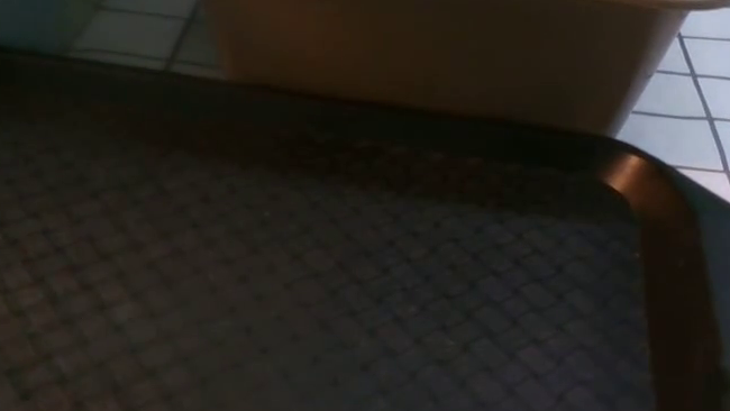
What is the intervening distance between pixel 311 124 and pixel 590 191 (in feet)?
0.35

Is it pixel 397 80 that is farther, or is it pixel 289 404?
pixel 397 80

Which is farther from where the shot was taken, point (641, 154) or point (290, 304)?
point (641, 154)

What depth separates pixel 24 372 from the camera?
11.53 inches

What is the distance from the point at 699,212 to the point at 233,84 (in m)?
0.18

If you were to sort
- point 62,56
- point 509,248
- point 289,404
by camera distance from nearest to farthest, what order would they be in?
point 289,404 < point 509,248 < point 62,56

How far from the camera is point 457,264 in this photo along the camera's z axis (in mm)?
333

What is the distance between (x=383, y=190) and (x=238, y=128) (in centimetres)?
6.3

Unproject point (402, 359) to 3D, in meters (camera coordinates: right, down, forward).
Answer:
(0.011, 0.045, 0.300)

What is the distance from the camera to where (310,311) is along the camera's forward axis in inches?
12.39

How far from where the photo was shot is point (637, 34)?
356mm

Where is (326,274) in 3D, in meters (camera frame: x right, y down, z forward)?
(-0.012, 0.022, 0.328)

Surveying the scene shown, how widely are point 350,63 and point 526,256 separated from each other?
0.11 m

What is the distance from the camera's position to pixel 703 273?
1.011 feet

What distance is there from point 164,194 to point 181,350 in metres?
0.07

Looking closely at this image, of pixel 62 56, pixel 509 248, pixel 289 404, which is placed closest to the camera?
pixel 289 404

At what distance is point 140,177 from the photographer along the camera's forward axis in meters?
0.36

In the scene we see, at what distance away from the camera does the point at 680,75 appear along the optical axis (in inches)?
18.62

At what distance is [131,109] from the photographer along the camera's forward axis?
0.39m

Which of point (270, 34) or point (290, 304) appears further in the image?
point (270, 34)

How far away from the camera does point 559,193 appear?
36.6cm

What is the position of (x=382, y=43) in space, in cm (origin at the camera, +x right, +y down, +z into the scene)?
(0.6, -6.1, 38.4)

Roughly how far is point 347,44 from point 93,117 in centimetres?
9.6
